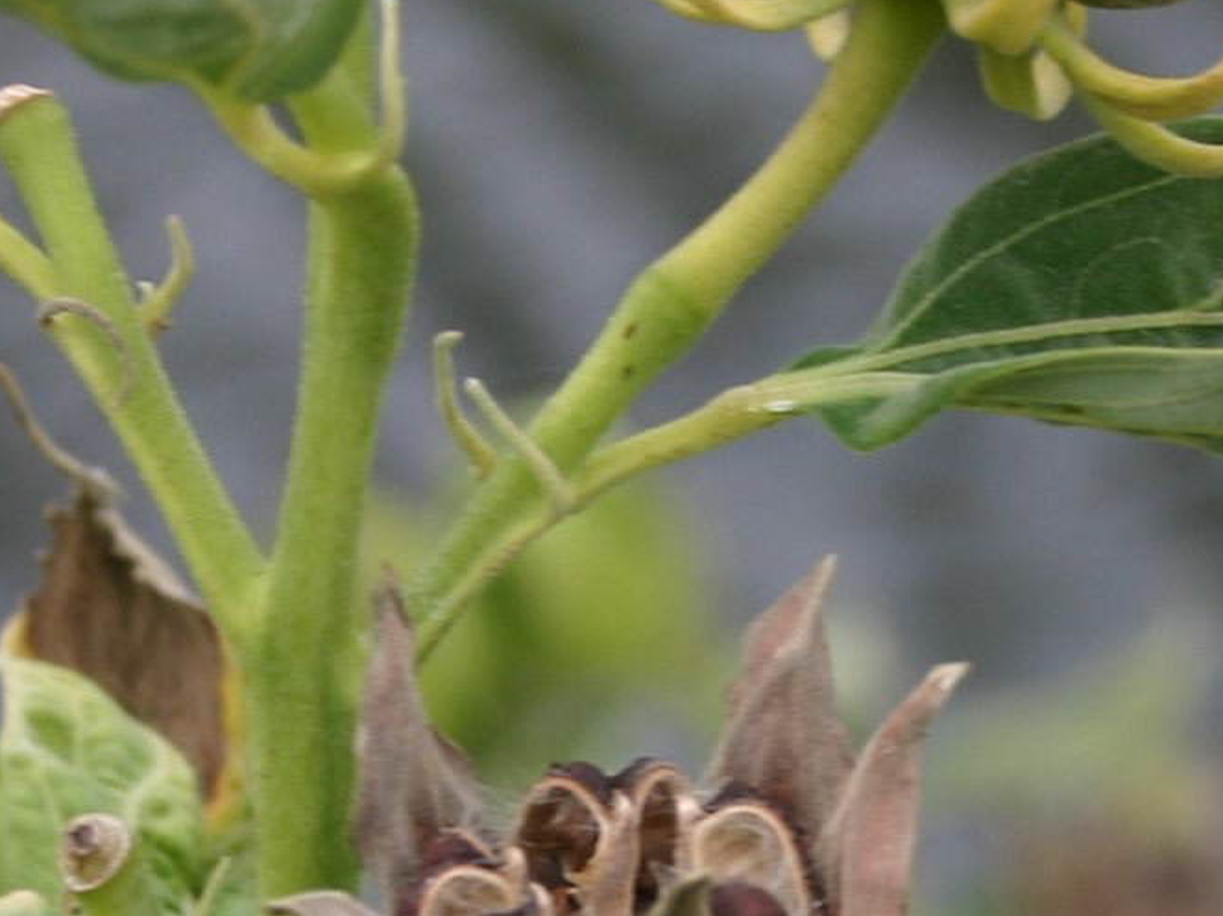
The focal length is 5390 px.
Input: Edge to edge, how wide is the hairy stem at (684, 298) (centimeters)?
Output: The true width of the hairy stem at (684, 298) is 0.4 cm.
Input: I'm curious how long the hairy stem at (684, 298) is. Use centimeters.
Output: The real-world length of the hairy stem at (684, 298) comes to approximately 4.0 cm.
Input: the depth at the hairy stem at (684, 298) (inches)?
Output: The camera is separated from the hairy stem at (684, 298) by 10.3 in.
